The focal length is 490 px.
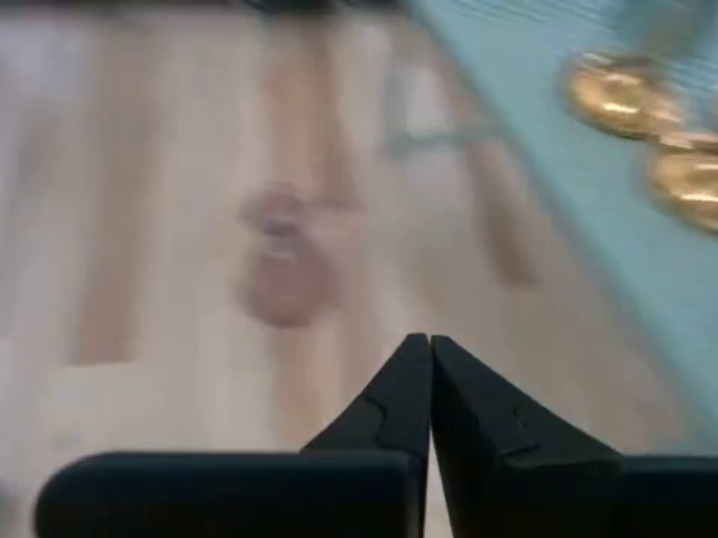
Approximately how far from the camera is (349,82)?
483 mm

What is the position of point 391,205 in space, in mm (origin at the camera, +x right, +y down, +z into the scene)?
(27, -53, 405)

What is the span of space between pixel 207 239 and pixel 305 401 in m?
0.148

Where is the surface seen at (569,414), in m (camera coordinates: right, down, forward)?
(0.143, 0.099, 0.321)

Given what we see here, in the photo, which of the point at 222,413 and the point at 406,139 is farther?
the point at 406,139

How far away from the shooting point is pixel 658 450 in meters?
0.311

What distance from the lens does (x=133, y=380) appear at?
0.319 meters

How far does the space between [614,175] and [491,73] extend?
85 millimetres

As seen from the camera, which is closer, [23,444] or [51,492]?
[51,492]

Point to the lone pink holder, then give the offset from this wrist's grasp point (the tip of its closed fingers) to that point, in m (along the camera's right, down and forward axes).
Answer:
[278,269], offset (-0.076, -0.019, 0.259)

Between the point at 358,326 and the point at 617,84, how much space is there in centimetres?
21.8

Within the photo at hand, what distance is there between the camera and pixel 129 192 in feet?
1.298

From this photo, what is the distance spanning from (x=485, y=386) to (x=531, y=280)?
1.049ft

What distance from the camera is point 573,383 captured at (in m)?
0.332

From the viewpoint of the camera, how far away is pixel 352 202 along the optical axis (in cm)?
40.5

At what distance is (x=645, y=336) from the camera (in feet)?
0.592

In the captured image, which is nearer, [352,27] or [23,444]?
[23,444]

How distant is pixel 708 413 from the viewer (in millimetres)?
162
